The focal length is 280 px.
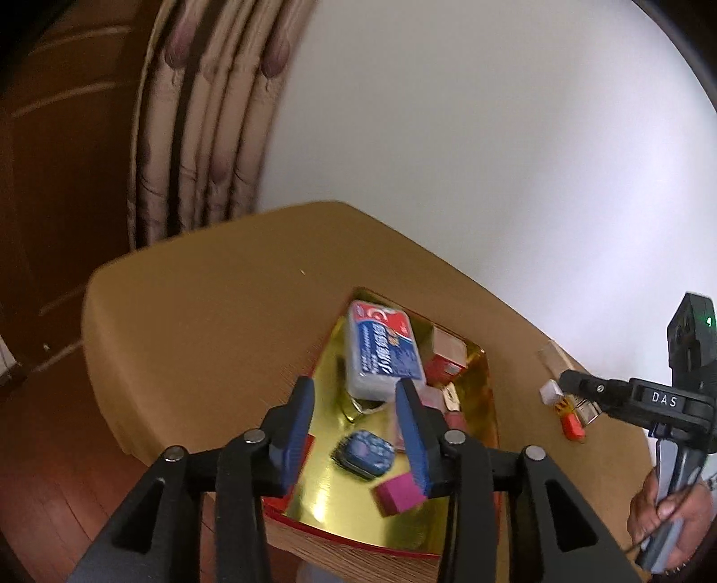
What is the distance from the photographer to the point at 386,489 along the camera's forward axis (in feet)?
0.603

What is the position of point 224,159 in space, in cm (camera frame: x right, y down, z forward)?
(-36.2, -41.4, 61.4)

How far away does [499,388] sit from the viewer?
348 millimetres

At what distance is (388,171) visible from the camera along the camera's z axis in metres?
0.577

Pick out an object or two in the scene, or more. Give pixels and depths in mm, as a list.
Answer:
- magenta block (399, 492): 182 mm
- tan table (201, 314): 265 mm
- gold-lined tray (474, 386): 289 mm
- small blue patterned tin (363, 454): 189 mm

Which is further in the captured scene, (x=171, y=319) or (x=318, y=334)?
(x=318, y=334)

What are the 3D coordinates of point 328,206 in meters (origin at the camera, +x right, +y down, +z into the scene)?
(-0.061, -0.239, 0.599)

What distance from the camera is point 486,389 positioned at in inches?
10.58

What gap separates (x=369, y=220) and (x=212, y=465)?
0.614m

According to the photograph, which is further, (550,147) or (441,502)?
(550,147)

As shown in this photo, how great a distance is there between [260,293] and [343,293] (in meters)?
0.114

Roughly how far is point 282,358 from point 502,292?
523mm

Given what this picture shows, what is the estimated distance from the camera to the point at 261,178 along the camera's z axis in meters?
0.751

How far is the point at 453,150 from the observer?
487 millimetres

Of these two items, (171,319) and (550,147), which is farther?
(550,147)

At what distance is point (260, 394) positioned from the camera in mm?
228

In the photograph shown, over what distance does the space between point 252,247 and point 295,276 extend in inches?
3.42

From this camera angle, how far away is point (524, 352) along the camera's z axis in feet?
1.465
